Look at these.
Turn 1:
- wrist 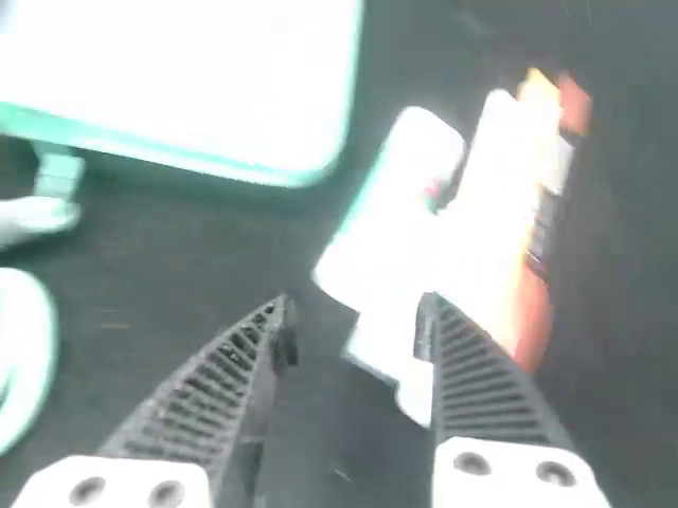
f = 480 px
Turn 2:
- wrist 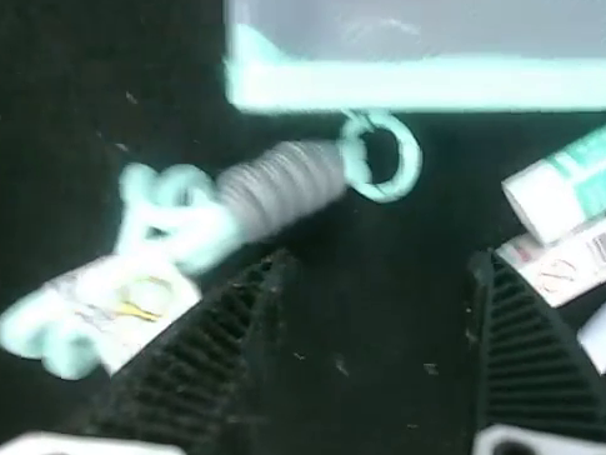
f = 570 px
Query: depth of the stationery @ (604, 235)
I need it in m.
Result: Around 0.155 meters.
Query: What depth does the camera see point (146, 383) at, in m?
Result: Maybe 0.095 meters.
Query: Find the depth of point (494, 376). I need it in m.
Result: Roughly 0.093 meters from the viewpoint.
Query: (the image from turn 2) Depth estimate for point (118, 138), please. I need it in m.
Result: Approximately 0.169 meters.
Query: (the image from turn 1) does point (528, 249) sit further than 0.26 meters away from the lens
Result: Nope.
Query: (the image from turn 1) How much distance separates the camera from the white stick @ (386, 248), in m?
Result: Close to 0.193 meters.
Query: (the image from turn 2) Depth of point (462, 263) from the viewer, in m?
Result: Looks like 0.175 meters.
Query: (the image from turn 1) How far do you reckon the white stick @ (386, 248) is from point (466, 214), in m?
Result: Roughly 0.038 meters.
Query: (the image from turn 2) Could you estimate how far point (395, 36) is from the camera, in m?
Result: That's 0.154 meters.
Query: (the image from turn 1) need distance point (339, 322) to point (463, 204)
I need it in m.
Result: Best guess: 0.073 meters.
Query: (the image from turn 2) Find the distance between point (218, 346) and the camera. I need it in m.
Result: Depth: 0.105 meters.
